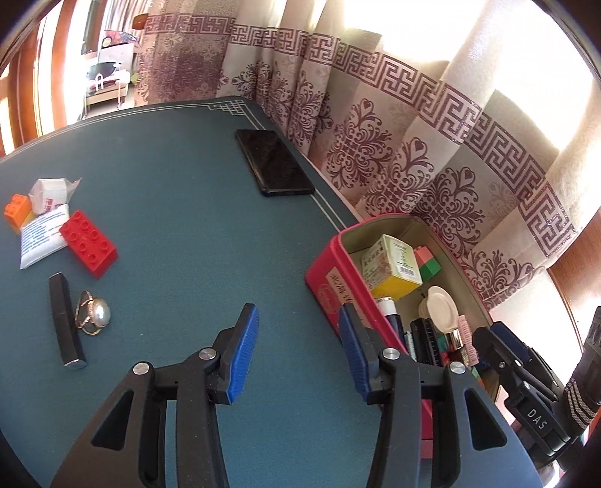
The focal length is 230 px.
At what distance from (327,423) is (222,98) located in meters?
0.591

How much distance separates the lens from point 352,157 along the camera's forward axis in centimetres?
30.0

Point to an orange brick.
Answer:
(16, 209)

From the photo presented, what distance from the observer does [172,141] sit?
11.32 inches

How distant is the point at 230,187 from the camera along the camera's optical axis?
0.269 metres

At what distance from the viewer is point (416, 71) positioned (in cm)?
18.2

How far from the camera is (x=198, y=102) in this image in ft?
1.281

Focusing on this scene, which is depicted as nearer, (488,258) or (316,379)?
(316,379)

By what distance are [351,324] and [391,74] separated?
27.7 cm

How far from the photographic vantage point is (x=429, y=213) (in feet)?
0.879

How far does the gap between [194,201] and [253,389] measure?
0.653 ft

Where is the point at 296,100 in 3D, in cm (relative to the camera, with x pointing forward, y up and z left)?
(32.7, 25.1, 0.2)

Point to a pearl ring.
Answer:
[94,311]

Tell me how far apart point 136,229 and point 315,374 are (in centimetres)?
21.8

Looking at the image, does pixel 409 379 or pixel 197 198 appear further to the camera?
pixel 197 198

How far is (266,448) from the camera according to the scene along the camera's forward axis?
0.403ft

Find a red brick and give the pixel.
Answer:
[88,242]

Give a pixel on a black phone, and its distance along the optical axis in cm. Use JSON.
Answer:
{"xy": [274, 161], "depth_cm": 31.5}

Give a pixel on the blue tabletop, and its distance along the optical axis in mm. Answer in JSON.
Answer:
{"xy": [180, 210], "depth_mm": 223}

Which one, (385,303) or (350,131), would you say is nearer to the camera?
(385,303)

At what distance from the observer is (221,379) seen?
0.067 meters

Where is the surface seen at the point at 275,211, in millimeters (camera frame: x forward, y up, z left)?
(268, 47, 25)
